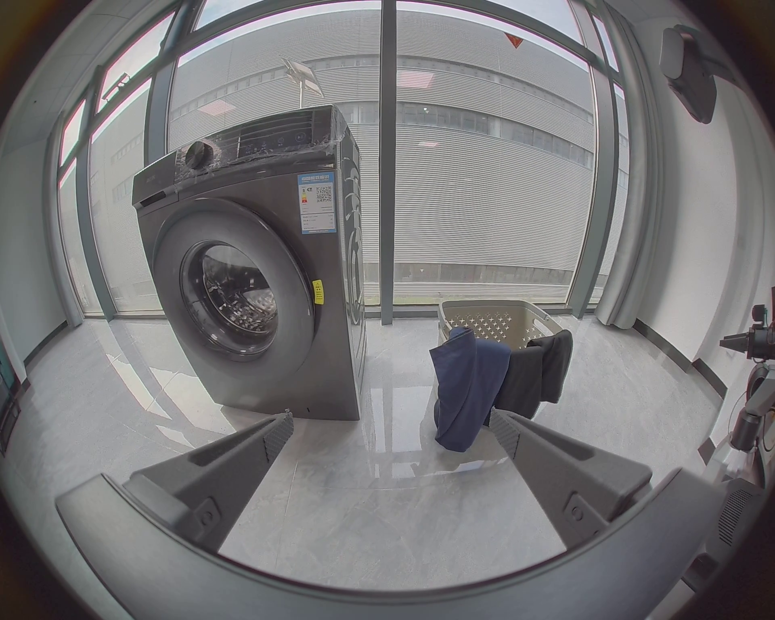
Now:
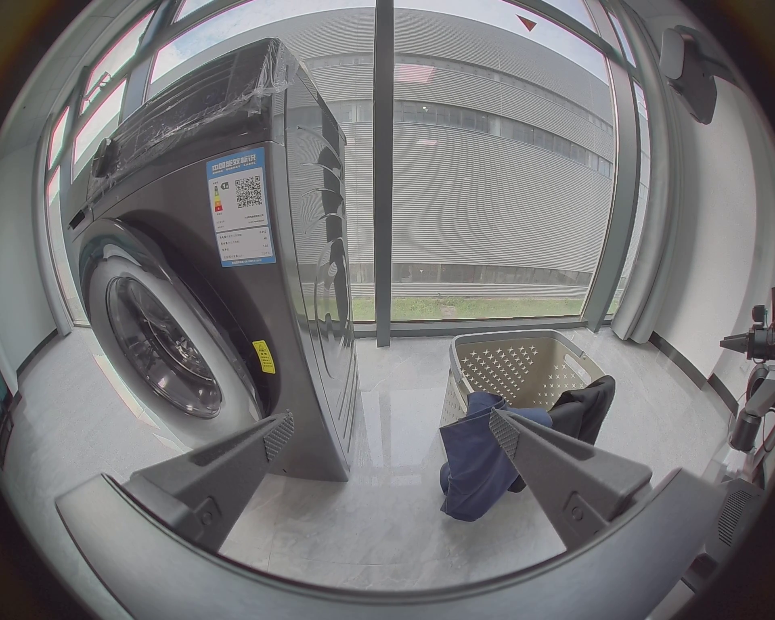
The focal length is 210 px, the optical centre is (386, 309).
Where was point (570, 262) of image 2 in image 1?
[552, 254]
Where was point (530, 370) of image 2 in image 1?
[507, 334]
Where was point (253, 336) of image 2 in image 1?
[313, 277]
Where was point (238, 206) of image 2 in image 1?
[317, 201]
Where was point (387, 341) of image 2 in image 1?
[390, 320]
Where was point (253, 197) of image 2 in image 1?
[327, 197]
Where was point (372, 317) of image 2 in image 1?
[377, 302]
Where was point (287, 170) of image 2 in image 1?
[342, 184]
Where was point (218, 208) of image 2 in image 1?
[304, 201]
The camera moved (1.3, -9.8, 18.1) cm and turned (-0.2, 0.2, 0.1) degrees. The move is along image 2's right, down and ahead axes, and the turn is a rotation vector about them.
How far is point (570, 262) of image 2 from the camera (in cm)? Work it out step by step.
Match in image 1: (552, 254)
Lens distortion: too large to triangulate
Estimated depth: about 103.1 cm
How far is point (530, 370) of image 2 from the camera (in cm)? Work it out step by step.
Match in image 1: (507, 334)
Lens distortion: too large to triangulate
Estimated depth: about 57.9 cm
